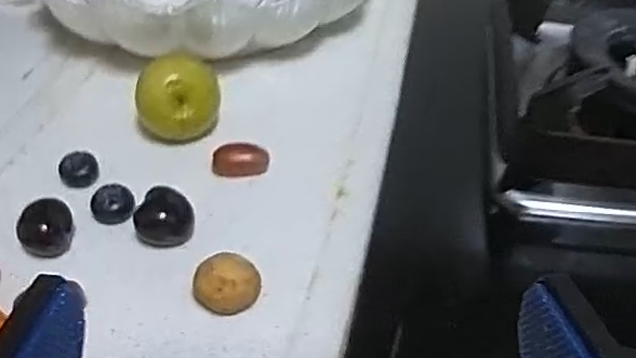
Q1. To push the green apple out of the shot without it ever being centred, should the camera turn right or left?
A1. right

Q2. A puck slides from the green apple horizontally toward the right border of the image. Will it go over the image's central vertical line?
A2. yes

